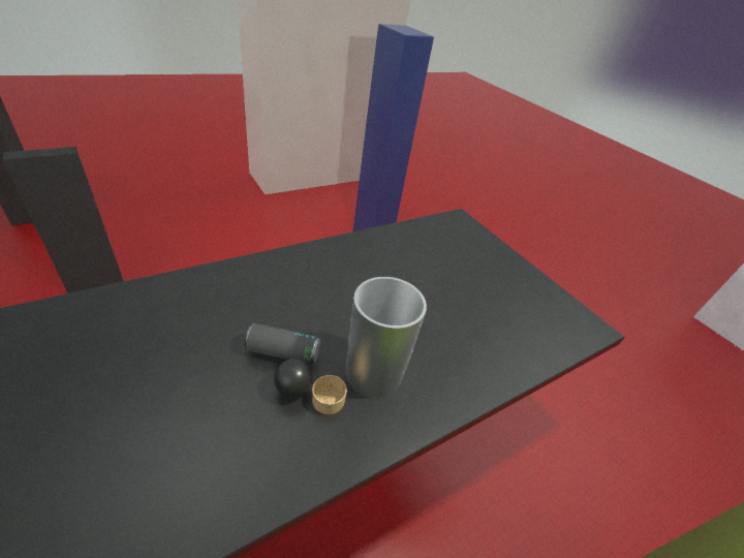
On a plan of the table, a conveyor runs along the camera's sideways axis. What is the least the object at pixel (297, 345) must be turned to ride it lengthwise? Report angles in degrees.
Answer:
approximately 9°
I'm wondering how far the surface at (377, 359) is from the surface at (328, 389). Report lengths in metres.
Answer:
approximately 0.139 metres
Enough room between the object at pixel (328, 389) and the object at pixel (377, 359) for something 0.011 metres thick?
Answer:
yep
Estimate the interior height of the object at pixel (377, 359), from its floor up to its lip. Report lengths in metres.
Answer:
approximately 0.192 metres
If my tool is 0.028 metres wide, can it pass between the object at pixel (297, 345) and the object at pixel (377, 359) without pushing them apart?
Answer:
yep
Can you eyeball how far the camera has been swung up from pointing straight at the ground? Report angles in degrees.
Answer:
approximately 50°
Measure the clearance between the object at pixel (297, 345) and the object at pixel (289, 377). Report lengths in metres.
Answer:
approximately 0.014 metres
